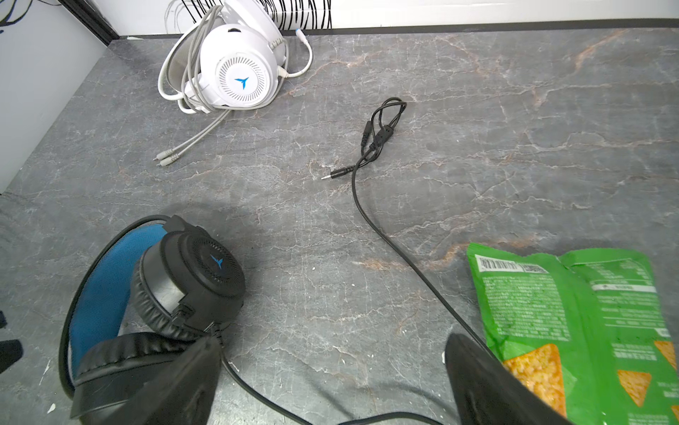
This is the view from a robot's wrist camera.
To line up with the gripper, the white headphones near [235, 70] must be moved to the right in this image.
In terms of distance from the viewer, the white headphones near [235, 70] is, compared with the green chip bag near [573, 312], farther.
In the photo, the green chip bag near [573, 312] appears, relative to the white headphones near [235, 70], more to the right.
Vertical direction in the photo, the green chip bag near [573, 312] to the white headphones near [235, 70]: up.
